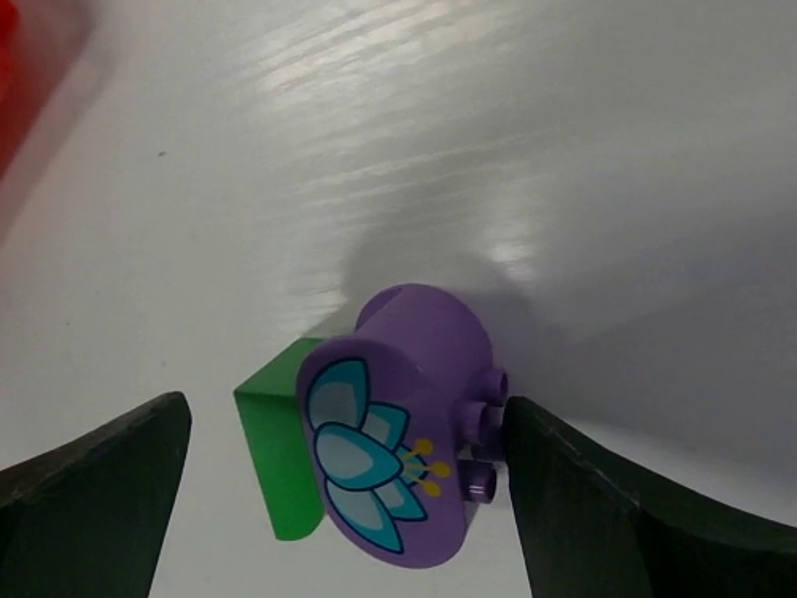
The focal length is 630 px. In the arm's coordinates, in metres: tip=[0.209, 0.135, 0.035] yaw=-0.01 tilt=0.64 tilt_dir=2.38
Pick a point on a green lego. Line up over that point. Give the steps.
Green lego: at (271, 452)
Where the gripper would land: (343, 410)
Offset right in the image ≈ -0.019 m
Offset up in the image ≈ -0.016 m
Image right, in the arm's axes = (cos(yaw), sin(yaw)) = (cos(-0.01), sin(-0.01)) = (1.000, -0.010)
Image up, in the arm's axes = (-sin(yaw), cos(yaw)) = (0.010, 1.000)
Move = offset right * image right + offset up * image up = -0.019 * (1.000, -0.010) + (-0.016) * (0.010, 1.000) = (-0.019, -0.016) m
Target = tip + move = (0.209, 0.135) + (-0.019, -0.016) = (0.190, 0.119) m
Distance to move = sqrt((-0.019)^2 + (-0.016)^2) = 0.025 m
Lined up already (within 0.02 m)? 0.025 >= 0.02, so no
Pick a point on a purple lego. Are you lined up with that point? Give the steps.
Purple lego: at (409, 415)
Where the gripper would land: (343, 410)
Offset right in the image ≈ 0.022 m
Offset up in the image ≈ 0.011 m
Image right, in the arm's axes = (cos(yaw), sin(yaw)) = (cos(-0.01), sin(-0.01)) = (1.000, -0.010)
Image up, in the arm's axes = (-sin(yaw), cos(yaw)) = (0.010, 1.000)
Move = offset right * image right + offset up * image up = 0.022 * (1.000, -0.010) + 0.011 * (0.010, 1.000) = (0.022, 0.011) m
Target = tip + move = (0.209, 0.135) + (0.022, 0.011) = (0.231, 0.146) m
Distance to move = sqrt(0.022^2 + 0.011^2) = 0.025 m
Lined up (within 0.02 m)? 0.025 >= 0.02, so no
